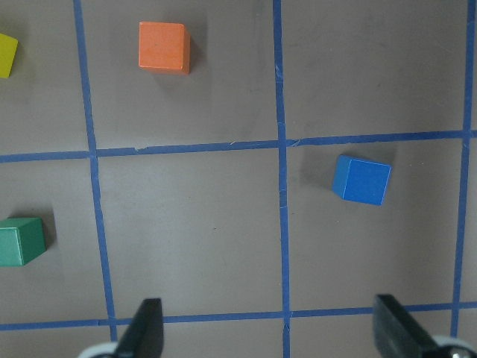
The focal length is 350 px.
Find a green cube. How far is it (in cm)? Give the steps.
Pixel: (22, 239)
Endpoints: (23, 218), (23, 265)
Apparent size = 265 - 218 = 47 px
Physical size ≈ 6.0 cm
Depth = focal length * physical size / apparent size = 350 * 6.0 / 47 = 44.7 cm
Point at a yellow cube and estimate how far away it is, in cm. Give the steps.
Pixel: (9, 44)
Endpoints: (8, 36), (8, 76)
Apparent size = 76 - 36 = 40 px
Physical size ≈ 4.8 cm
Depth = focal length * physical size / apparent size = 350 * 4.8 / 40 = 42.0 cm
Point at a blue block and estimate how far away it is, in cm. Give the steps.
Pixel: (361, 179)
Endpoints: (334, 175), (387, 186)
Apparent size = sqrt((387 - 334)^2 + (186 - 175)^2) = 54 px
Physical size ≈ 6.3 cm
Depth = focal length * physical size / apparent size = 350 * 6.3 / 54 = 40.8 cm
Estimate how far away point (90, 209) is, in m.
0.457
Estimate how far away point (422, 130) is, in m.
0.439
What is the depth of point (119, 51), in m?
0.424
